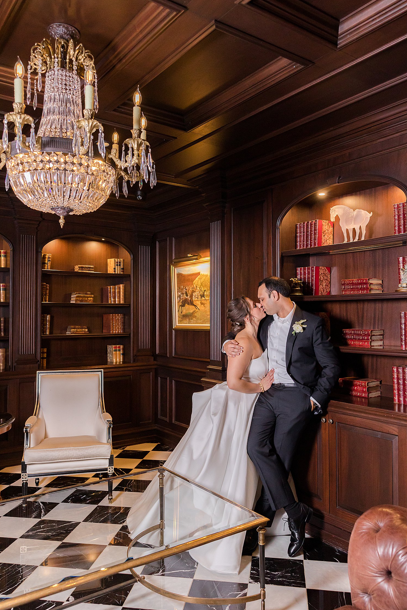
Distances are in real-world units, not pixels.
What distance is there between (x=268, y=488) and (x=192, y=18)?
9.57 feet

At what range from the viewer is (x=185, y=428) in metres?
5.47

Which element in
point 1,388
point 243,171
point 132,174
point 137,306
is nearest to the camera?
point 132,174

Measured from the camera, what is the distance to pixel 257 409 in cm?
332

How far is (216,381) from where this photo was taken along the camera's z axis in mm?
4449

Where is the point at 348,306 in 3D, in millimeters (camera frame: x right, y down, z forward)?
(1225, 16, 3715)

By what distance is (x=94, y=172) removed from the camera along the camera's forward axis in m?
2.40

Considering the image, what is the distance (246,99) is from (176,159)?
129 cm

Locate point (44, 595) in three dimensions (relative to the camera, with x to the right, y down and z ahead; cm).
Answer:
(-59, 107, 162)

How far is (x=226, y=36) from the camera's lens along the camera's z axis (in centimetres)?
240

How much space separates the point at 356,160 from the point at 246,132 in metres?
0.89

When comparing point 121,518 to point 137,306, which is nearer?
point 121,518

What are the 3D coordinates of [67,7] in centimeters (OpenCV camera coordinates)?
(-69, -150, 220)

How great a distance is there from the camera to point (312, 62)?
8.30ft

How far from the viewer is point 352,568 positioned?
154cm

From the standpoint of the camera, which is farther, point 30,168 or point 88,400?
point 88,400

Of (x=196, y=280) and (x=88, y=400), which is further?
(x=196, y=280)

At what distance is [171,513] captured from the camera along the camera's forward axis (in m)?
2.54

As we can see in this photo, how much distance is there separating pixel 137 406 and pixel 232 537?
3333 mm

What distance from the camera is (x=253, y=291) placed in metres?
4.14

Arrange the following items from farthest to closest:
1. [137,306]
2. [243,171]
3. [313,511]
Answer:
[137,306], [243,171], [313,511]

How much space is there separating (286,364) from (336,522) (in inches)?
46.9

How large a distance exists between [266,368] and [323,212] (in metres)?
1.55
